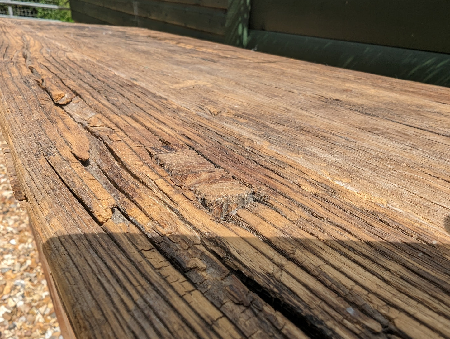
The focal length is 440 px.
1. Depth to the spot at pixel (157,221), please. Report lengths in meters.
It's about 0.233 m away.
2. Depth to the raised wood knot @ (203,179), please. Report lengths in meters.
It's about 0.268 m away.
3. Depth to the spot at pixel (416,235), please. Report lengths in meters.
It's about 0.236 m away.
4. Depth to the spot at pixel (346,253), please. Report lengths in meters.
It's about 0.218 m away.
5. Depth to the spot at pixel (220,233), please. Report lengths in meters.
It's about 0.228 m away.
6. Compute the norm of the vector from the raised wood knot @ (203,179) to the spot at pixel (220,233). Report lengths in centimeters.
Around 5.0 cm.
